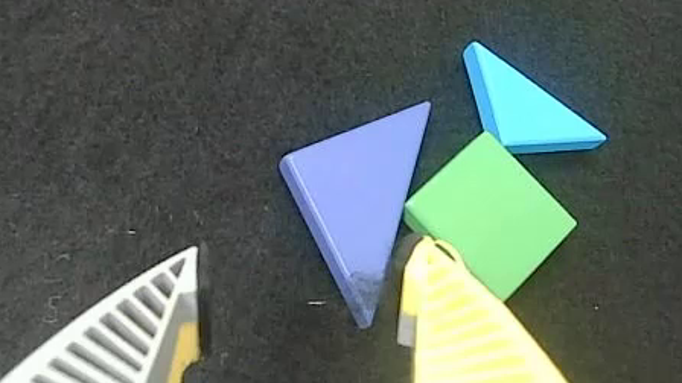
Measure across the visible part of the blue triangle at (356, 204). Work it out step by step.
True span: about 3.0 cm
Endpoints: (288, 186), (401, 216)
Span in the image = sqrt((401 - 288)^2 + (216 - 186)^2) = 117 px
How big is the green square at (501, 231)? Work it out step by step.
True span: about 3.5 cm
Endpoints: (440, 170), (537, 267)
Span in the image = sqrt((537 - 440)^2 + (267 - 170)^2) = 137 px
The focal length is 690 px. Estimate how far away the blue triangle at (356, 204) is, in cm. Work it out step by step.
Depth = focal length * true span / span in the image = 690 * 3.0 / 117 = 17.7 cm
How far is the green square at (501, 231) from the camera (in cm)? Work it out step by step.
Depth = focal length * true span / span in the image = 690 * 3.5 / 137 = 17.6 cm
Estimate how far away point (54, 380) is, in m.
0.094
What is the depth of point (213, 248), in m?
0.177
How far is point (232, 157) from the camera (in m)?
0.187
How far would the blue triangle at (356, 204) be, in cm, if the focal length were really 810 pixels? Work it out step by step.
Depth = focal length * true span / span in the image = 810 * 3.0 / 117 = 20.8 cm
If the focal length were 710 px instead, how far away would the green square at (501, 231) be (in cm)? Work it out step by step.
Depth = focal length * true span / span in the image = 710 * 3.5 / 137 = 18.1 cm
